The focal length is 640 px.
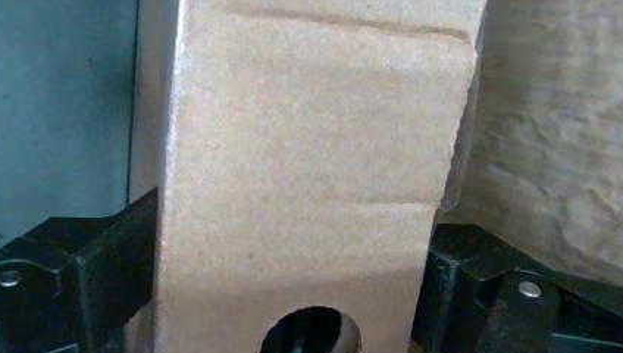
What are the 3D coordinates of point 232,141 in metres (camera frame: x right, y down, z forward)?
(-0.015, -0.006, 0.115)

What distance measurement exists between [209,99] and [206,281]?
0.035m

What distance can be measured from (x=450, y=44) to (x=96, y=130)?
0.504 ft

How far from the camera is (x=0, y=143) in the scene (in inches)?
8.75

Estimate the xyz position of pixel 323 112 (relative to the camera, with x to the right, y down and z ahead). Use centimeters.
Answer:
(0.2, -1.2, 11.8)

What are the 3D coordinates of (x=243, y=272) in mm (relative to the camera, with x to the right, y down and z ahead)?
(-13, 18, 122)

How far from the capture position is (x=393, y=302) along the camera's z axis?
13.2 cm

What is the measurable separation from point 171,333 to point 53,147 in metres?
0.134

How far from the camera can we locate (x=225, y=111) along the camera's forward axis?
114 mm

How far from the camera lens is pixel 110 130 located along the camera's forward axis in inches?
9.22

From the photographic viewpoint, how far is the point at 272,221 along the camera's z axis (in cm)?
12.1

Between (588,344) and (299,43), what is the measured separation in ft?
0.226

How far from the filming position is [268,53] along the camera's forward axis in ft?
0.370

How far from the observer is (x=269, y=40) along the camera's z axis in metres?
0.112

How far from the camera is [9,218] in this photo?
23.3cm

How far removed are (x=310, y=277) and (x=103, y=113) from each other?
137 millimetres

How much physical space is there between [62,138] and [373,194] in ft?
0.487

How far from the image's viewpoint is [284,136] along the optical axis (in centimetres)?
11.7
